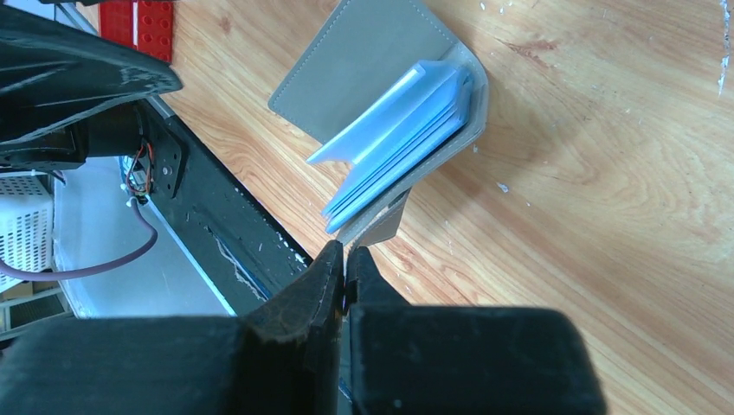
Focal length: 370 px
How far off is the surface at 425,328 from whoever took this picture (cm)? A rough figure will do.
about 3 centimetres
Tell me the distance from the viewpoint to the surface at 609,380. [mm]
about 185 millimetres
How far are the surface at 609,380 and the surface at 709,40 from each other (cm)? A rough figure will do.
about 16 centimetres
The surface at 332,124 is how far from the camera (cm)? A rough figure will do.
about 23 centimetres
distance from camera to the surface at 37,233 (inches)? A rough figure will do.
about 29 inches
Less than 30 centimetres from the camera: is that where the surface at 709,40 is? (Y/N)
Y
